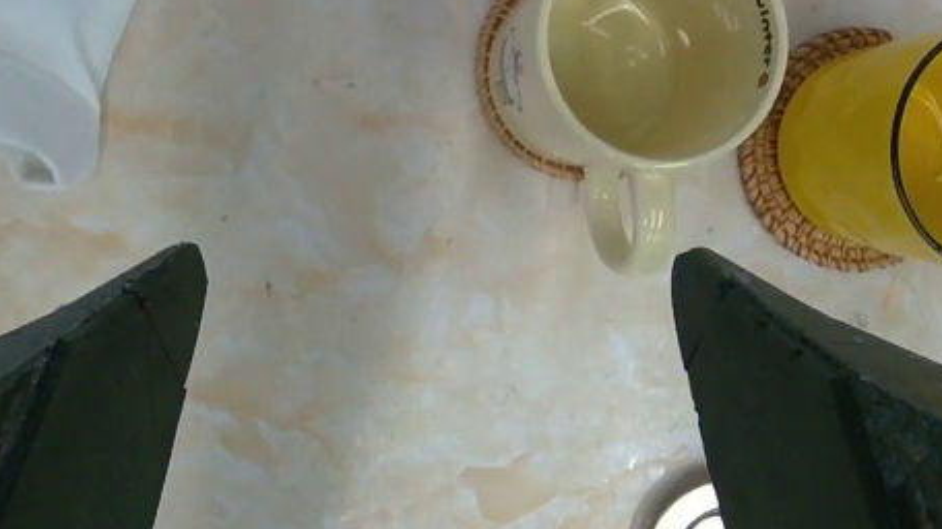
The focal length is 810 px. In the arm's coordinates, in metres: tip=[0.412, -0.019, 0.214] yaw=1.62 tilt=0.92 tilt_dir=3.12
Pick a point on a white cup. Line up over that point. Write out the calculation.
White cup: at (637, 63)
Going straight down, the gripper lands at: (404, 235)
Gap right in the image ≈ 0.100 m
Gap up in the image ≈ 0.073 m
Image right, in the arm's axes = (cos(yaw), sin(yaw)) = (cos(1.62), sin(1.62)) = (-0.049, 0.999)
Image up, in the arm's axes = (-sin(yaw), cos(yaw)) = (-0.999, -0.049)
Move = gap right * image right + gap up * image up = 0.100 * (-0.049, 0.999) + 0.073 * (-0.999, -0.049) = (-0.078, 0.096) m
Goal = tip + move = (0.412, -0.019) + (-0.078, 0.096) = (0.334, 0.077) m
Distance to move = sqrt((-0.078)^2 + 0.096^2) = 0.124 m
Lined up to begin with (within 0.02 m)? 0.124 >= 0.02, so no
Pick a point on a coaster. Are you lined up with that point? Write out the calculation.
Coaster: at (779, 215)
Going straight down, the gripper lands at: (404, 235)
Gap right in the image ≈ 0.165 m
Gap up in the image ≈ 0.007 m
Image right, in the arm's axes = (cos(yaw), sin(yaw)) = (cos(1.62), sin(1.62)) = (-0.049, 0.999)
Image up, in the arm's axes = (-sin(yaw), cos(yaw)) = (-0.999, -0.049)
Move = gap right * image right + gap up * image up = 0.165 * (-0.049, 0.999) + 0.007 * (-0.999, -0.049) = (-0.015, 0.164) m
Goal = tip + move = (0.412, -0.019) + (-0.015, 0.164) = (0.397, 0.145) m
Distance to move = sqrt((-0.015)^2 + 0.164^2) = 0.165 m
Lined up (within 0.02 m)? 0.165 >= 0.02, so no
